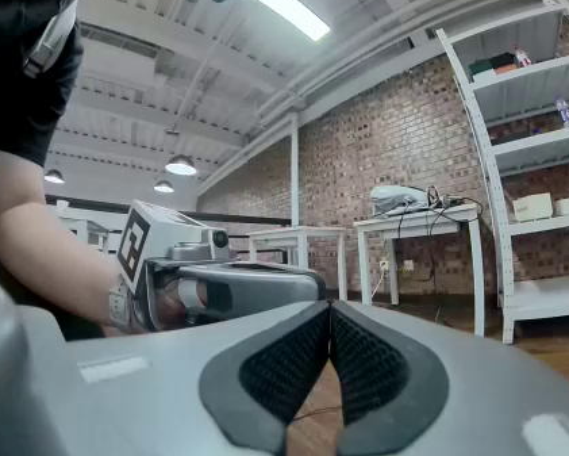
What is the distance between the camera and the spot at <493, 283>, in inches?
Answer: Around 37.5 in.
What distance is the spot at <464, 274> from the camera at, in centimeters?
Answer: The spot at <464, 274> sits about 112.6 cm away.
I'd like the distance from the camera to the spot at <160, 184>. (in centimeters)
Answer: 470.2 cm, roughly.
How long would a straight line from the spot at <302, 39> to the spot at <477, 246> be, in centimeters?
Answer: approx 256.8 cm
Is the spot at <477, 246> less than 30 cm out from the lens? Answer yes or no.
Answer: no
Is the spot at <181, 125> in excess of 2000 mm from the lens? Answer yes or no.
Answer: yes
